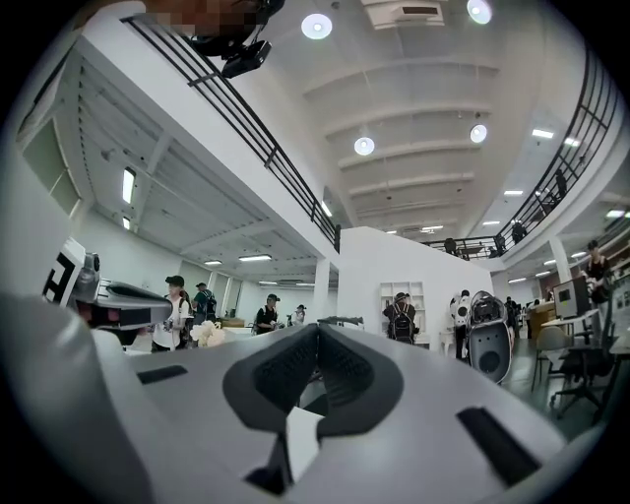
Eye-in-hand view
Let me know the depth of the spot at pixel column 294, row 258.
15.1 feet

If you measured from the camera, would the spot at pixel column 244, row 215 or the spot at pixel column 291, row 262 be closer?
the spot at pixel column 244, row 215

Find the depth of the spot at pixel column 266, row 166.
6.8 feet

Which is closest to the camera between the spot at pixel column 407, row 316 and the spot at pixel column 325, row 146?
the spot at pixel column 407, row 316

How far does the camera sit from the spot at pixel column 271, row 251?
13.8 feet

